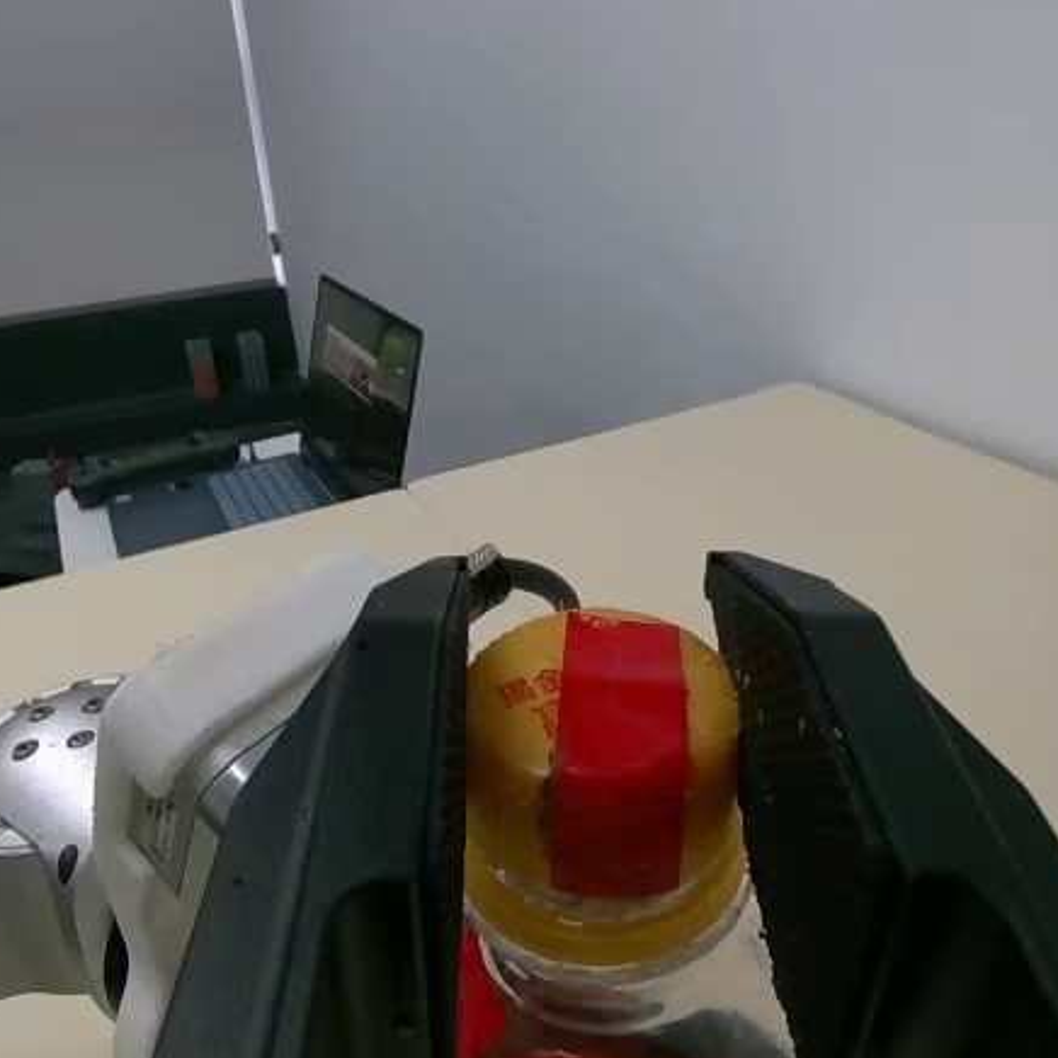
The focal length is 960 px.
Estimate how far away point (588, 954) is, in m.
0.086
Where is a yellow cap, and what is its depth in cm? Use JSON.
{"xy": [600, 763], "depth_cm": 7.9}
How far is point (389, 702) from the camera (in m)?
0.070
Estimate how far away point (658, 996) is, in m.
0.095
